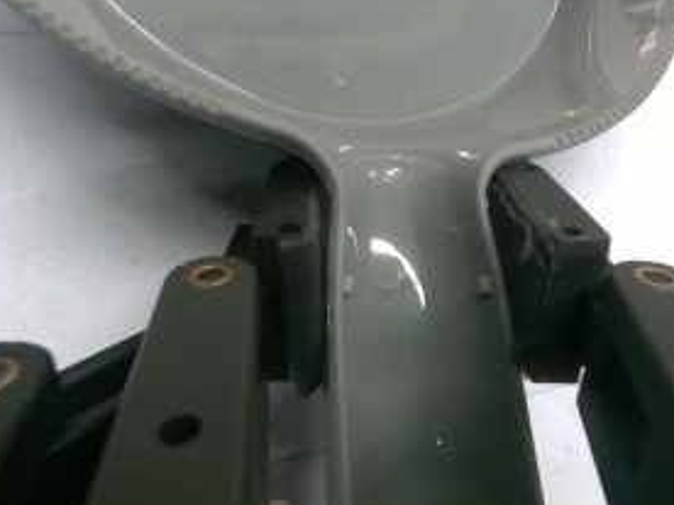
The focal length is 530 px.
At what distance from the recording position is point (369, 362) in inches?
3.17

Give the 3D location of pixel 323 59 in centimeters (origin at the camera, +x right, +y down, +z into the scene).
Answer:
(-0.3, -4.1, 11.3)

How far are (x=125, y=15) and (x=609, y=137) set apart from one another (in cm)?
12.6

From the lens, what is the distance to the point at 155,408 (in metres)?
0.054

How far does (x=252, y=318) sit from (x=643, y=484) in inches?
1.99

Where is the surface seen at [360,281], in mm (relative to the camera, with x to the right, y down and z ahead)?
(4, 5, 85)

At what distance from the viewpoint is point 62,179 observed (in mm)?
105

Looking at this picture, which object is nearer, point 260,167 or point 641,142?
point 260,167

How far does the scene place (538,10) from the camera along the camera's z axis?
130 mm

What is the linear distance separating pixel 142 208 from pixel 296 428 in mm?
53

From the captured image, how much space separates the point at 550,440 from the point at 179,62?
0.113 metres

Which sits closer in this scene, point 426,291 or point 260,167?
point 426,291

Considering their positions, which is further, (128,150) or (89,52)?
(128,150)

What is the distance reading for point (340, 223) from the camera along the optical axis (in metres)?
0.085

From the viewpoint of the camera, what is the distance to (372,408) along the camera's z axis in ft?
0.256

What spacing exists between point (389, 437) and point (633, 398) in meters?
0.033

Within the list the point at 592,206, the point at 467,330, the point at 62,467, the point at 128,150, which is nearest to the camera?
the point at 62,467

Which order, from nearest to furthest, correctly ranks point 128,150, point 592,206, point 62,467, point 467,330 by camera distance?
point 62,467 → point 467,330 → point 128,150 → point 592,206

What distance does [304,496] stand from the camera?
3.97 inches

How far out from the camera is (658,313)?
6.5 cm

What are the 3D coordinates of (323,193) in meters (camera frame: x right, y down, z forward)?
(-0.002, -0.010, 0.090)

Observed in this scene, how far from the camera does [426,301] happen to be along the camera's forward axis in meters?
0.085

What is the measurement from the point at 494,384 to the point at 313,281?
0.103ft
